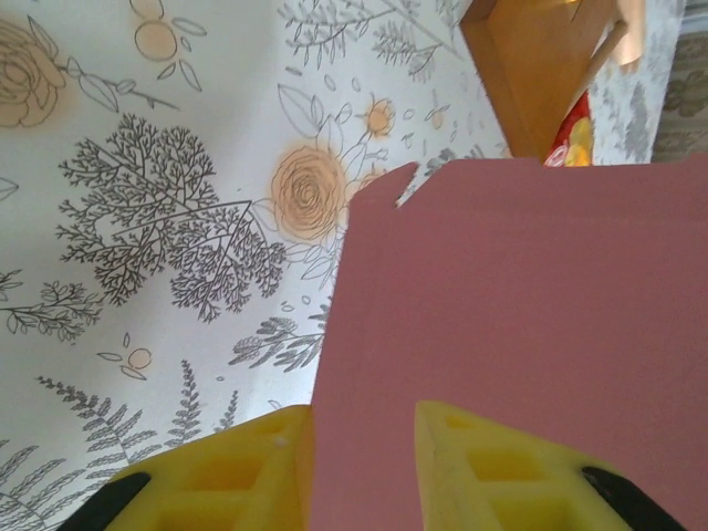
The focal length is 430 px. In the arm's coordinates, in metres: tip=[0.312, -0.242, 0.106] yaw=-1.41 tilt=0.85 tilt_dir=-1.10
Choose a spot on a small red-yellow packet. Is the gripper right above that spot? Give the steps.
Small red-yellow packet: pixel (570, 138)
Going straight down, the gripper lands at: (179, 328)
Error right in the image ≈ 0.312 m
Error up in the image ≈ 0.075 m
Image right, in the arm's axes = (cos(yaw), sin(yaw)) = (cos(-1.41), sin(-1.41)) = (0.160, -0.987)
Image up, in the arm's axes = (-sin(yaw), cos(yaw)) = (0.987, 0.160)
Move = error right × image right + error up × image up = 0.312 × (0.160, -0.987) + 0.075 × (0.987, 0.160) = (0.124, -0.296) m
New position = tip + move = (0.312, -0.242) + (0.124, -0.296) = (0.436, -0.538) m
Length of the move = √(0.124² + (-0.296)²) = 0.321 m
Lined up (within 0.02 m)? 0.321 ≥ 0.02, so no
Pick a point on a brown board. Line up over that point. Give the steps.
Brown board: pixel (542, 66)
Going straight down, the gripper lands at: (179, 328)
Error right in the image ≈ 0.244 m
Error up in the image ≈ 0.117 m
Image right, in the arm's axes = (cos(yaw), sin(yaw)) = (cos(-1.41), sin(-1.41)) = (0.160, -0.987)
Image up, in the arm's axes = (-sin(yaw), cos(yaw)) = (0.987, 0.160)
Move = error right × image right + error up × image up = 0.244 × (0.160, -0.987) + 0.117 × (0.987, 0.160) = (0.155, -0.222) m
New position = tip + move = (0.312, -0.242) + (0.155, -0.222) = (0.467, -0.464) m
Length of the move = √(0.155² + (-0.222)²) = 0.271 m
Lined up to begin with (within 0.02 m)? 0.271 ≥ 0.02, so no
